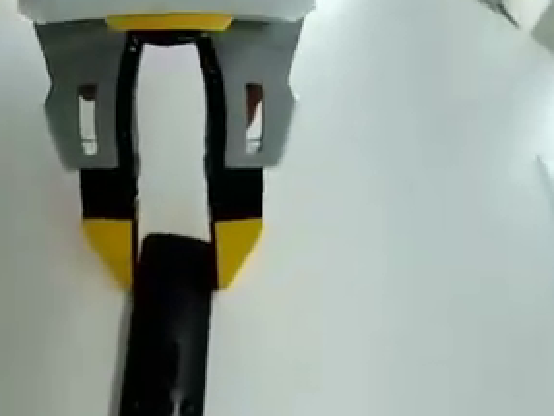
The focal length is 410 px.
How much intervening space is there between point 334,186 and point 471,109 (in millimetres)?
229

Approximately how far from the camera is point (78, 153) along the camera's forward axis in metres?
0.141

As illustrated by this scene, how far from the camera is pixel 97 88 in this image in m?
0.134

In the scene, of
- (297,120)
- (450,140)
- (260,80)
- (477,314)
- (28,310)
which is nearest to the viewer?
(260,80)

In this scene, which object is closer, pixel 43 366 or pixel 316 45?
pixel 43 366

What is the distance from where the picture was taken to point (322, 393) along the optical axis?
191 millimetres

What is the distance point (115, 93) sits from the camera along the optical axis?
0.136 metres

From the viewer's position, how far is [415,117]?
13.33 inches

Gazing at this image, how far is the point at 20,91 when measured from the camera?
0.787 ft

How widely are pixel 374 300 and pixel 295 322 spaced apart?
0.053 meters

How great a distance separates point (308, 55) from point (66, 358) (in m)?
0.299

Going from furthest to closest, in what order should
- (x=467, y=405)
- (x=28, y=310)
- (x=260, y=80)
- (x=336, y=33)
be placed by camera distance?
(x=336, y=33) > (x=467, y=405) > (x=28, y=310) > (x=260, y=80)

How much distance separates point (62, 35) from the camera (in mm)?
119

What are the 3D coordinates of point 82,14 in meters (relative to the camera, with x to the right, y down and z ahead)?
(-0.035, -0.040, 0.068)

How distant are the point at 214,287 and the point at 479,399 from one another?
0.183 meters

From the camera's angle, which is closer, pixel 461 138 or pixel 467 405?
pixel 467 405

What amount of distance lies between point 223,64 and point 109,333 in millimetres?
132

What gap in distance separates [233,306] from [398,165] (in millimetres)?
169

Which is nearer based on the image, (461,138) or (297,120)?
(297,120)

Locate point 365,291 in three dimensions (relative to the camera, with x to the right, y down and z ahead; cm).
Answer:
(5.2, 4.6, 23.1)

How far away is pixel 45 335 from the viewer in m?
0.164

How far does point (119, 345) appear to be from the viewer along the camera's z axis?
0.569 ft

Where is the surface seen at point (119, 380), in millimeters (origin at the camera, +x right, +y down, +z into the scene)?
(-71, 79, 165)
